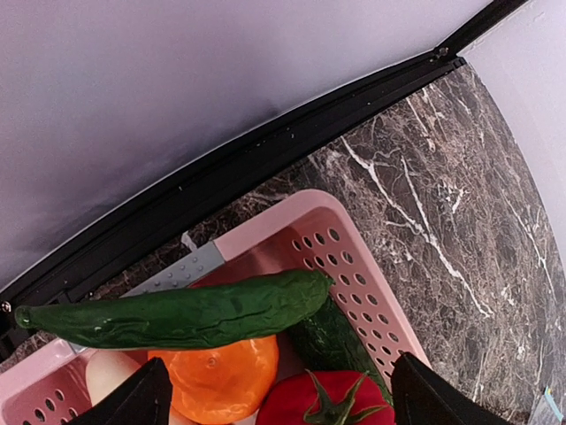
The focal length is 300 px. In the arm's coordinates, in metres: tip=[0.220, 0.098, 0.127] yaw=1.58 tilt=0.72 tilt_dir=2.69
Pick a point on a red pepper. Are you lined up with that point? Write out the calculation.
Red pepper: at (342, 397)
Where the gripper would land if lowered straight down: (239, 341)
Error right in the image ≈ 0.048 m
Error up in the image ≈ -0.032 m
Image right, in the arm's axes = (cos(yaw), sin(yaw)) = (cos(1.58), sin(1.58)) = (-0.009, 1.000)
Image up, in the arm's axes = (-sin(yaw), cos(yaw)) = (-1.000, -0.009)
Move = error right × image right + error up × image up = 0.048 × (-0.009, 1.000) + (-0.032) × (-1.000, -0.009) = (0.032, 0.048) m
Target = tip + move = (0.220, 0.098) + (0.032, 0.048) = (0.252, 0.146) m
Length of the move = √(0.032² + 0.048²) = 0.058 m
Lined up (within 0.02 m)? 0.058 ≥ 0.02, so no
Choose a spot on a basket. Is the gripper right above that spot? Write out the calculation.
Basket: at (307, 232)
Where the gripper would land if lowered straight down: (239, 341)
Error right in the image ≈ 0.044 m
Error up in the image ≈ 0.060 m
Image right, in the arm's axes = (cos(yaw), sin(yaw)) = (cos(1.58), sin(1.58)) = (-0.009, 1.000)
Image up, in the arm's axes = (-sin(yaw), cos(yaw)) = (-1.000, -0.009)
Move = error right × image right + error up × image up = 0.044 × (-0.009, 1.000) + 0.060 × (-1.000, -0.009) = (-0.060, 0.043) m
Target = tip + move = (0.220, 0.098) + (-0.060, 0.043) = (0.160, 0.141) m
Length of the move = √((-0.060)² + 0.043²) = 0.074 m
Lined up (within 0.02 m)? 0.074 ≥ 0.02, so no
